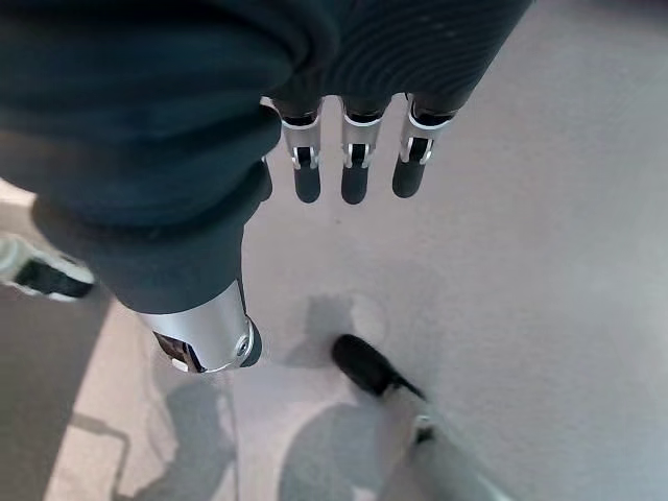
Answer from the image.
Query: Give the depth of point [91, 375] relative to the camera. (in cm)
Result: About 61.2 cm.
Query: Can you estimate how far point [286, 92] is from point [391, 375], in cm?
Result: It's about 53.9 cm.
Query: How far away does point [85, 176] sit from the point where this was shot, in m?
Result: Somewhere near 0.063 m.
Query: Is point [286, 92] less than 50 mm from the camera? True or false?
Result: false
